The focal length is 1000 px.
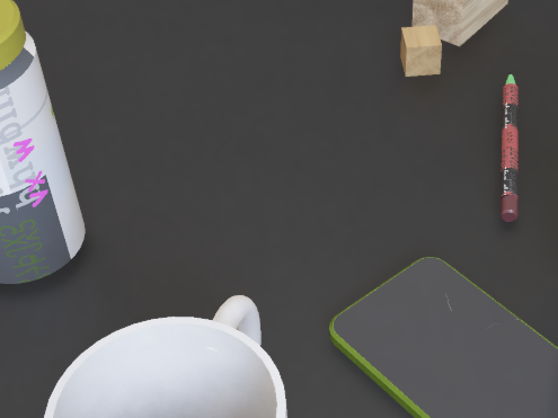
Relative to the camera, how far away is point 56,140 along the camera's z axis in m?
0.479

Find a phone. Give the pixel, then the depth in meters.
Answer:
(499, 390), 0.438 meters

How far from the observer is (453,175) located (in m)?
0.552

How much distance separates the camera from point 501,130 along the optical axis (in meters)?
0.577

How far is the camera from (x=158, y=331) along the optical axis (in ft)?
1.230

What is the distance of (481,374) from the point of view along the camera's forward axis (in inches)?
17.49

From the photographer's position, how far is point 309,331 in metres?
0.478

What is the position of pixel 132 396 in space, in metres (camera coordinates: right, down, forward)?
(-0.057, 0.073, 0.394)

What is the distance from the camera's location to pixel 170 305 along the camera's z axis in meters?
0.496

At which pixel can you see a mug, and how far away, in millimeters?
(173,414), 411 millimeters

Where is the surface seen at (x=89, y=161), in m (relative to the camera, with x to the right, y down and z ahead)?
(-0.108, -0.027, 0.578)

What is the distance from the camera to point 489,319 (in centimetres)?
46.7

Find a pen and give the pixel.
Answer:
[510,151]
